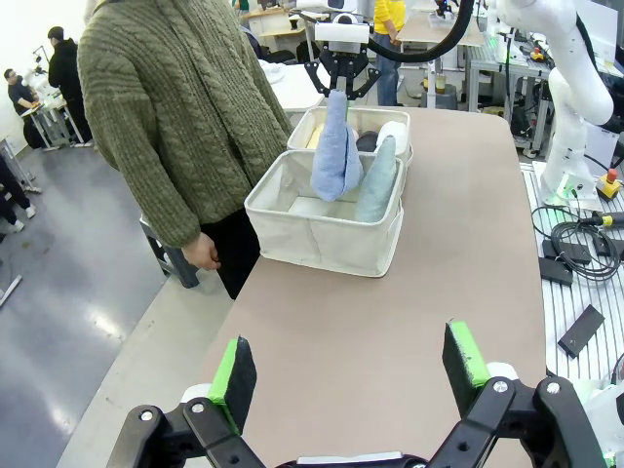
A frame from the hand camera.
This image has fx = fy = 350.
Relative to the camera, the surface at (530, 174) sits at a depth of 104.9 cm.
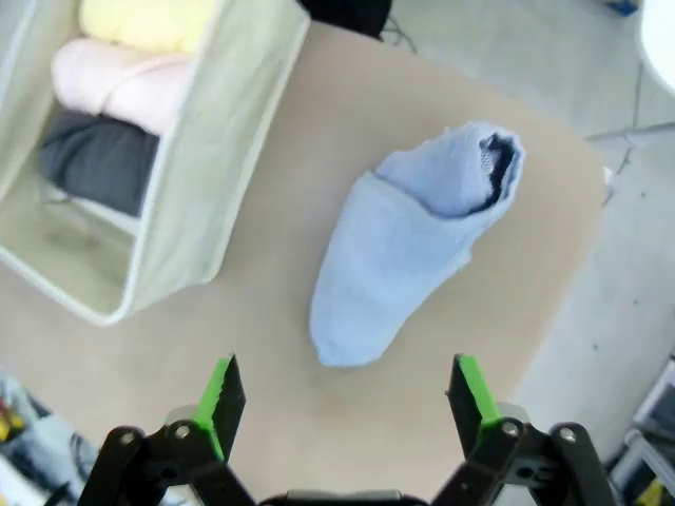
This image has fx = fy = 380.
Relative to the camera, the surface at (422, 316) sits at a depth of 34.8 cm.
